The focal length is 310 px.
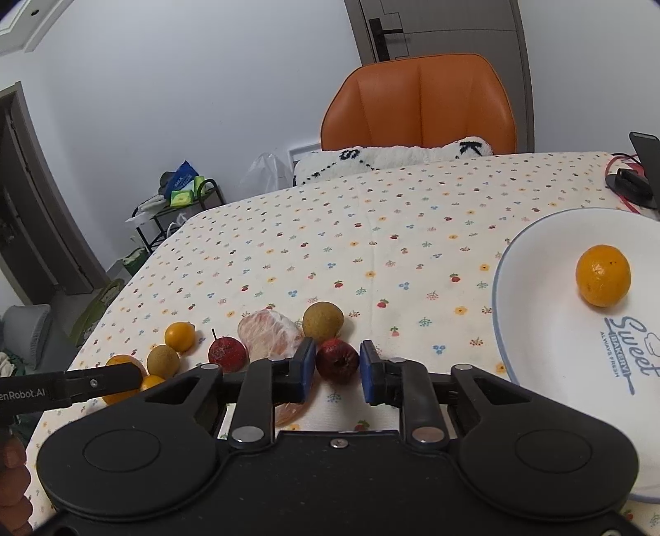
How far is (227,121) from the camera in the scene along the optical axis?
4.945 ft

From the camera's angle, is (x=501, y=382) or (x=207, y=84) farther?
(x=207, y=84)

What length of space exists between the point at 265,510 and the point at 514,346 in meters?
0.121

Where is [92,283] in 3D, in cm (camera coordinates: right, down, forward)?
(-221.7, 9.4, 211.5)

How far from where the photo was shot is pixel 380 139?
27.99 inches

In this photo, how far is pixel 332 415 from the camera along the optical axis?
0.152 m

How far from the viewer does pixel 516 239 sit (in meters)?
0.165

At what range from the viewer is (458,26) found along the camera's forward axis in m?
1.063

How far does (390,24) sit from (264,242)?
1438mm

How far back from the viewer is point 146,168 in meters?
1.704

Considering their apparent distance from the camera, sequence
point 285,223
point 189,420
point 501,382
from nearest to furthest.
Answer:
point 189,420, point 501,382, point 285,223

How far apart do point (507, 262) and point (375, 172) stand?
29.7 cm

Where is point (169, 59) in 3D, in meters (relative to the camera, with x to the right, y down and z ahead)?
(-0.976, -1.230, 1.253)

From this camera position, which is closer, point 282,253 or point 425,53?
point 282,253

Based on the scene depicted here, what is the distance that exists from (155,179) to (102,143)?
56.8 centimetres

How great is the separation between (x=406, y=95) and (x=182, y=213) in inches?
58.01

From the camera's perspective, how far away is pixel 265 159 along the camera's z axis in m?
1.419

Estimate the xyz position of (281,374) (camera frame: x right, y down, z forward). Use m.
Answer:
(-0.020, 0.035, 0.100)

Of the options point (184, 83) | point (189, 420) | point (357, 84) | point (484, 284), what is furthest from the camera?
point (184, 83)

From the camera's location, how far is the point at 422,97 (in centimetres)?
63.1

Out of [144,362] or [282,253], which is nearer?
[144,362]

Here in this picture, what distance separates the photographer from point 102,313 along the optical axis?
5.837 ft

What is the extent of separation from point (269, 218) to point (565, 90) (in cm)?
138.2
